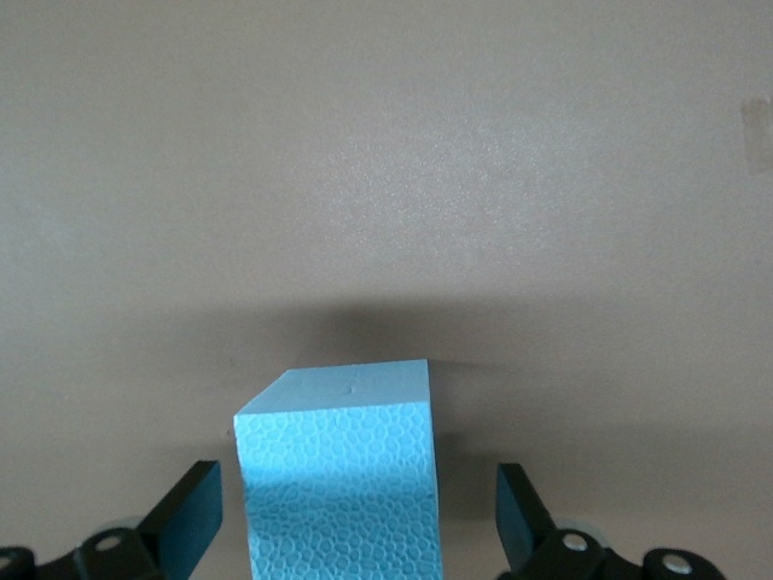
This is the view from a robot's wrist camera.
The horizontal offset in the image from the tool tip to the block at pixel <344, 477> is 0.2 cm left.
